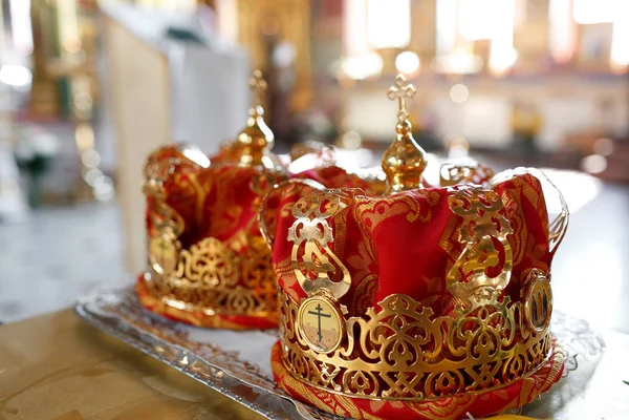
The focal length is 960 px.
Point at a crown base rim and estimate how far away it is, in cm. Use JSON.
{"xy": [203, 313], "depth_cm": 89.6}
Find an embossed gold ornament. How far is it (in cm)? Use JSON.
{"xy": [413, 326], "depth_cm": 68.4}
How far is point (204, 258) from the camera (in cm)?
89.3
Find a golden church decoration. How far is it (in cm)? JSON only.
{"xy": [230, 224], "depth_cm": 90.1}
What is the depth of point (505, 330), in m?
0.708
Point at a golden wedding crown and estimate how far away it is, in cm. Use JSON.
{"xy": [415, 284], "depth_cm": 68.4}
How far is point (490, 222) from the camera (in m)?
0.671
